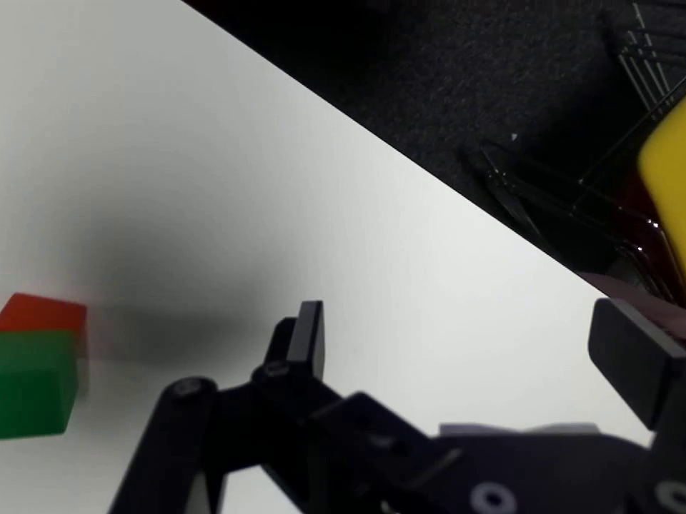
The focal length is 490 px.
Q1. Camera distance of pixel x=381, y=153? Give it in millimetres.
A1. 410mm

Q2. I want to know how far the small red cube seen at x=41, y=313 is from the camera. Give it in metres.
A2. 0.365m

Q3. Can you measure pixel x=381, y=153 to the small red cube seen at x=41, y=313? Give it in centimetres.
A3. 28.7cm

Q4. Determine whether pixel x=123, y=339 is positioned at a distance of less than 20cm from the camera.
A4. No

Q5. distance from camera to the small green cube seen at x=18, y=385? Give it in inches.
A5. 11.9in

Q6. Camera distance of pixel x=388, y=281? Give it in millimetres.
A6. 460mm

